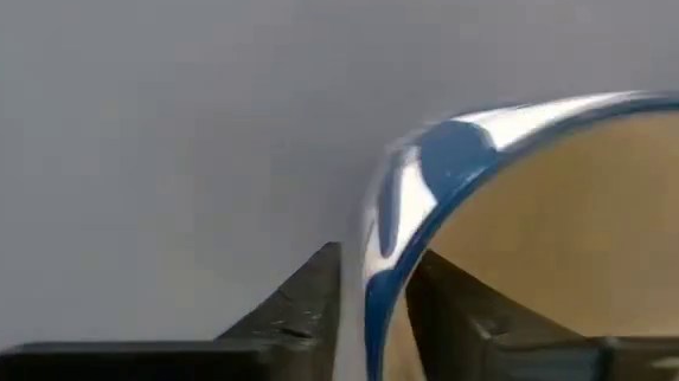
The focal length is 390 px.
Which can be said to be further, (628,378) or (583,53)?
(583,53)

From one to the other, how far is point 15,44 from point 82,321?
12.5 cm

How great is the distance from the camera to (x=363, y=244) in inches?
7.20

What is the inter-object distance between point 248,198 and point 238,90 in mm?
47

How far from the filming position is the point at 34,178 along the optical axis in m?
0.169

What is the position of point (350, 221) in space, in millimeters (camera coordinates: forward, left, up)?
(183, -5, -15)

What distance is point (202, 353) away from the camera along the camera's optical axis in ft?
0.110

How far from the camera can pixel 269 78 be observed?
0.548ft

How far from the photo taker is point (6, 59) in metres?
0.160

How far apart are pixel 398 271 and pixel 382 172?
0.100 metres

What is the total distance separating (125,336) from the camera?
18.8 centimetres

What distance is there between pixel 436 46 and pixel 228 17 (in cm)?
8.9

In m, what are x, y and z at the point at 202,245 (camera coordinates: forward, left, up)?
(0.180, 0.064, -0.026)

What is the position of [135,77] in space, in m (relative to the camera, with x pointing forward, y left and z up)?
(0.164, 0.085, 0.047)

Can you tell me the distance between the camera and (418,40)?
0.167 m

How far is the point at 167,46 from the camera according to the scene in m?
0.162

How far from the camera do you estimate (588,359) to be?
0.039m

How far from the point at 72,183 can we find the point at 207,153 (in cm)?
6.1

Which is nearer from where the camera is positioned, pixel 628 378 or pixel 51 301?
pixel 628 378

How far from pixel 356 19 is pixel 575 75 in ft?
0.337
